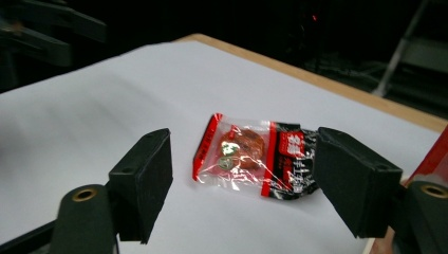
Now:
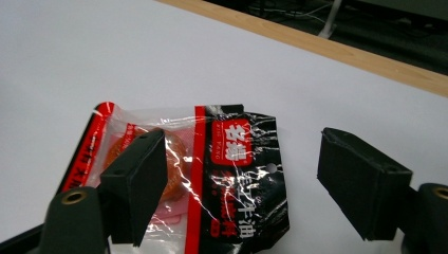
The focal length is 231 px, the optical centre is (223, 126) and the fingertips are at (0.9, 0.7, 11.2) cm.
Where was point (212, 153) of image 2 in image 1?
[279, 148]
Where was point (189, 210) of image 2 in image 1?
[265, 174]
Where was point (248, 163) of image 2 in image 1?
[301, 157]
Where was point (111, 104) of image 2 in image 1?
[221, 114]
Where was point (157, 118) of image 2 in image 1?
[248, 124]
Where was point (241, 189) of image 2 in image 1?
[295, 169]
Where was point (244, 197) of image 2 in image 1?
[297, 173]
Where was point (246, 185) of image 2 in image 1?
[299, 167]
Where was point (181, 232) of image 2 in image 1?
[259, 184]
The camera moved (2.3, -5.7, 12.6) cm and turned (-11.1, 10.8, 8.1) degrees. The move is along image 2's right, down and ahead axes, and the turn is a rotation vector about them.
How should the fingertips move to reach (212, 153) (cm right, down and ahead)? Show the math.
Match in image 1: (279, 148)
Lens distortion: small
With the camera's turn undone = (279, 148) rotated by (11.1, -10.8, -8.1) degrees = (234, 98)
Shift in y = 98 − 153 = -55 px
Pixels from centre = 98 − 126 = -28 px
Depth = (focal length × move down − pixels from centre × move ahead) ÷ shift = (231 × (-5.7) − (-28) × 12.6) ÷ (-55) = (-1316.7 − (-352.8)) ÷ (-55) = -963.9 ÷ (-55) = 17.5 cm
Right of the camera = (x − centre x) × depth ÷ focal length = (212 − 223) × 17.5 ÷ 231 = -0.8 cm
Down from the camera = (y − centre y) × depth ÷ focal length = (153 − 126) × 17.5 ÷ 231 = 2.0 cm
From the fingertips = (right, down, depth) − fingertips = (-0.8, 2.0, 17.5) − (0.9, 0.7, 11.2) = (-1.7, 1.3, 6.3) cm
Between the fingers? no
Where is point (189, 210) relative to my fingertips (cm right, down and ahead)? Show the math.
Match in image 1: (265, 174)
Lens distortion: small
With the camera's turn undone = (265, 174) rotated by (11.1, -10.8, -8.1) degrees = (224, 125)
Shift in y = 125 − 210 = -85 px
Pixels from centre = 125 − 126 = -1 px
Depth = (focal length × move down − pixels from centre × move ahead) ÷ shift = (231 × (-5.7) − (-1) × 12.6) ÷ (-85) = (-1316.7 − (-12.6)) ÷ (-85) = -1304.1 ÷ (-85) = 15.3 cm
Right of the camera = (x − centre x) × depth ÷ focal length = (189 − 223) × 15.3 ÷ 231 = -2.3 cm
Down from the camera = (y − centre y) × depth ÷ focal length = (210 − 126) × 15.3 ÷ 231 = 5.6 cm
From the fingertips = (right, down, depth) − fingertips = (-2.3, 5.6, 15.3) − (0.9, 0.7, 11.2) = (-3.2, 4.9, 4.1) cm
Between the fingers? no
